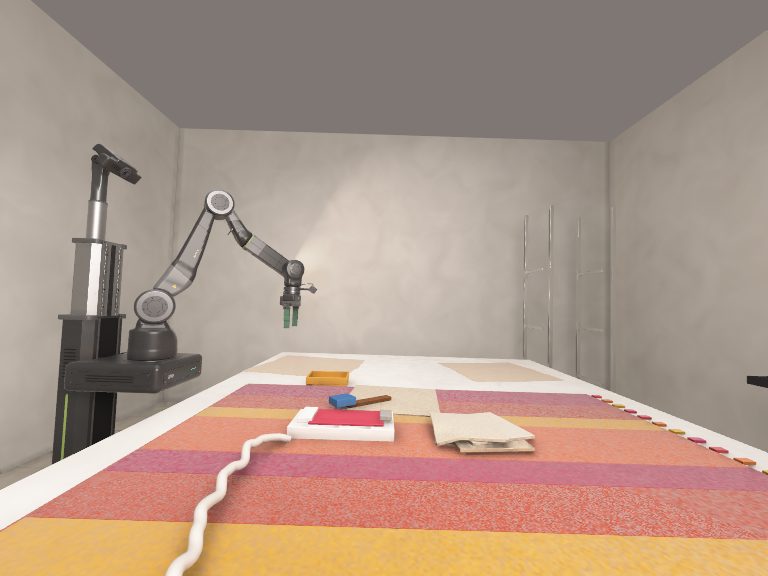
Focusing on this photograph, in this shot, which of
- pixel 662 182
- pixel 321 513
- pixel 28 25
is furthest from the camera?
pixel 662 182

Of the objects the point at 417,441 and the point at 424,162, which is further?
the point at 424,162

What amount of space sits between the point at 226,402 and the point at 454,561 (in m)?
0.828

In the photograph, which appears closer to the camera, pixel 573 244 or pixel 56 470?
pixel 56 470

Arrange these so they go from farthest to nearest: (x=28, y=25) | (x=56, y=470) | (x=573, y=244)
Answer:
(x=573, y=244)
(x=28, y=25)
(x=56, y=470)

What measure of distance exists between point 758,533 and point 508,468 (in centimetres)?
34.7

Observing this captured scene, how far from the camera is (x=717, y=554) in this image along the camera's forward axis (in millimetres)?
439

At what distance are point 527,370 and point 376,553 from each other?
152.4 centimetres

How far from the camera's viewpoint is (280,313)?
11.169ft

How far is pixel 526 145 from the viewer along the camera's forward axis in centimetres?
349.1

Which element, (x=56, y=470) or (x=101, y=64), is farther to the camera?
(x=101, y=64)

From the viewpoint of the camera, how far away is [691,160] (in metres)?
2.545

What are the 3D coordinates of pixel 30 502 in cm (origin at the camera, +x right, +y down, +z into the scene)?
(-55.7, 33.8, 52.0)

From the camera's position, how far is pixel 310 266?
342.7cm

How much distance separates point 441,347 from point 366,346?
77.1 cm

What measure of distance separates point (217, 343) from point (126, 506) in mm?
3185

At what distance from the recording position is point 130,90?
2.813 m

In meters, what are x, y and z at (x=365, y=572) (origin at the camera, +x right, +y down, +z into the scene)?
(-0.022, 0.338, 0.392)

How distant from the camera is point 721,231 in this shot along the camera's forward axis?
230.1cm

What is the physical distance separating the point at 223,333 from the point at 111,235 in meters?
1.276

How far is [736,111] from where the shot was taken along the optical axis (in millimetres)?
2226

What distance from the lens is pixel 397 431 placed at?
82.6 cm

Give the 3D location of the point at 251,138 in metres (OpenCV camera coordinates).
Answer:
(-1.400, -1.579, 3.487)
